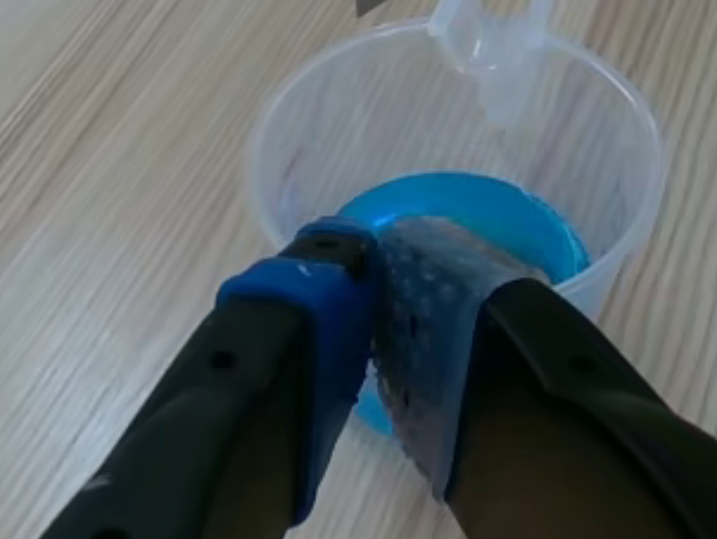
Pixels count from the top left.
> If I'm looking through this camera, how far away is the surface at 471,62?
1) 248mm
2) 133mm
1
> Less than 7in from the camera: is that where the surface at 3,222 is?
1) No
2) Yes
1
